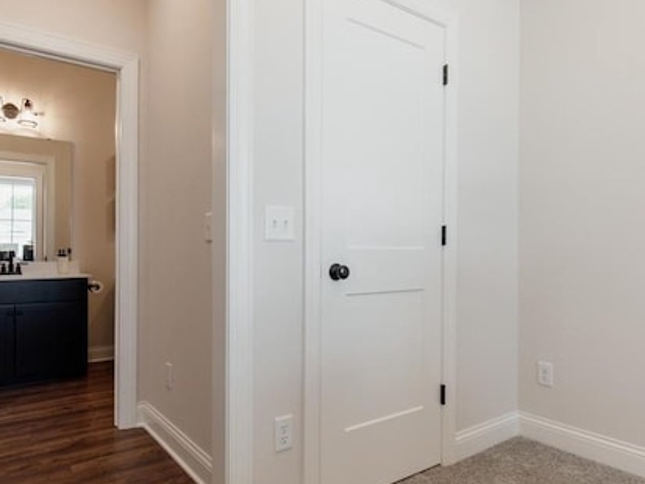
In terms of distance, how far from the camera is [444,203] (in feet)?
7.35

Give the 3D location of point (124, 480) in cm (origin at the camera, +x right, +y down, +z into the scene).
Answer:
(-89, 107, 200)

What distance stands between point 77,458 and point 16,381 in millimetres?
1591

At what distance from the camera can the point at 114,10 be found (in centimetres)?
265

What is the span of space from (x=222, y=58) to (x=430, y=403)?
173cm

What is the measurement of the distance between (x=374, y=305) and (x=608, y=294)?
4.03ft

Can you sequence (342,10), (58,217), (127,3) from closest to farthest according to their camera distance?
(342,10)
(127,3)
(58,217)

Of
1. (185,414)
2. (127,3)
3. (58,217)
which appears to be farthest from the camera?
(58,217)

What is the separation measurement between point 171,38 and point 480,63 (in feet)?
5.38

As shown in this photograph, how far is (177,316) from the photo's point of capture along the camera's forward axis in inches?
91.9

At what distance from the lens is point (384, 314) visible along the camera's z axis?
1999mm

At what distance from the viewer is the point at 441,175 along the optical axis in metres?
2.23

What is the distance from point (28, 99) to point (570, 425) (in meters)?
4.72

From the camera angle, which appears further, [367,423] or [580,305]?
[580,305]

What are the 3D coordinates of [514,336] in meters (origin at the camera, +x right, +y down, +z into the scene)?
(1.08, 0.53, 2.63)

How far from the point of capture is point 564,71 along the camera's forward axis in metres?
2.48

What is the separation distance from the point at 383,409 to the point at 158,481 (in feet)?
3.47

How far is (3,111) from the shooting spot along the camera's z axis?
3798 mm

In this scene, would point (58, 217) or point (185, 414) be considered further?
point (58, 217)

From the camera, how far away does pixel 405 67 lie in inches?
81.7

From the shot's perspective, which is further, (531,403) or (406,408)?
(531,403)

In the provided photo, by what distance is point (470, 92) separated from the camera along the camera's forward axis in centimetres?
238

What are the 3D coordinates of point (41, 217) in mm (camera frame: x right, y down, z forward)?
(-2528, -215, 3980)
